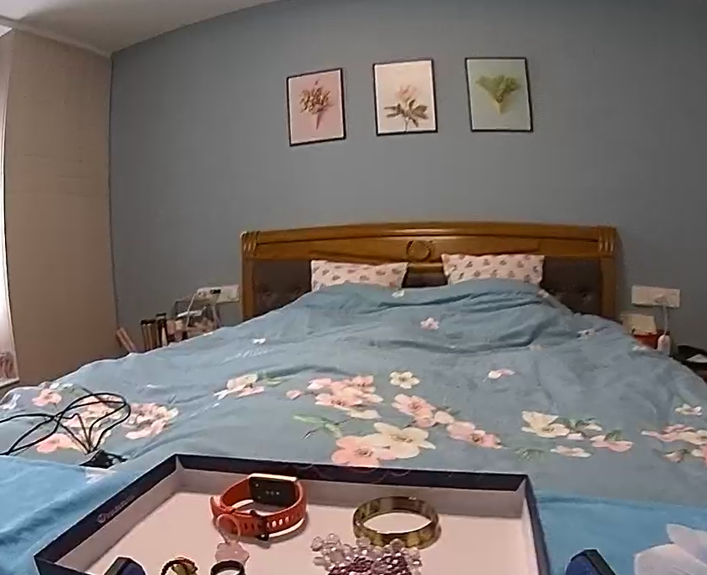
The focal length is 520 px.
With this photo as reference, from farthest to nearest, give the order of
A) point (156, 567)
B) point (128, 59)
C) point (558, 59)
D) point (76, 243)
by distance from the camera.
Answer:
point (128, 59), point (76, 243), point (558, 59), point (156, 567)

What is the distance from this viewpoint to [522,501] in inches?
13.36

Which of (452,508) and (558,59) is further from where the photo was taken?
(558,59)

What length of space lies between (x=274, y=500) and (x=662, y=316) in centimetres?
233.5

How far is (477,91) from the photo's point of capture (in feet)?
7.629

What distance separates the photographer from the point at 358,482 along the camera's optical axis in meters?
0.373

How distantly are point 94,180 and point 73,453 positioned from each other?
247.5 centimetres

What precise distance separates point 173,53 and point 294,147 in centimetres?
106.1

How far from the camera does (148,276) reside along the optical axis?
285.7 centimetres

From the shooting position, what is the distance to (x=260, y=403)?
77.1 centimetres

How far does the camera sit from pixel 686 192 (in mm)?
2076

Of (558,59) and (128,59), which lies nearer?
(558,59)

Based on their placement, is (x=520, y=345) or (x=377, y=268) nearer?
(x=520, y=345)

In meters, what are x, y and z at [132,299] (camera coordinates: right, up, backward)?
(-1.315, -0.019, -2.898)

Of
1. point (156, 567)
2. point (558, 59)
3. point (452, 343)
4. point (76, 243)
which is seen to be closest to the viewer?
point (156, 567)

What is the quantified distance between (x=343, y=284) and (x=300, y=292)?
29.0 cm

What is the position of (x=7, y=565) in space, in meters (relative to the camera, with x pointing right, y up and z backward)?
(-0.250, -0.178, -0.264)

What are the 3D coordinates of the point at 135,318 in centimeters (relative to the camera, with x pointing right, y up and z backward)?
(-129.8, -13.6, -290.1)

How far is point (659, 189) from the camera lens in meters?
2.114

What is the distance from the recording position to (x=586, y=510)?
327mm

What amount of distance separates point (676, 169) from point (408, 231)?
1351 mm

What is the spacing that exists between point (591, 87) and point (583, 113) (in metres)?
0.153

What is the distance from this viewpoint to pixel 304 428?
664 millimetres
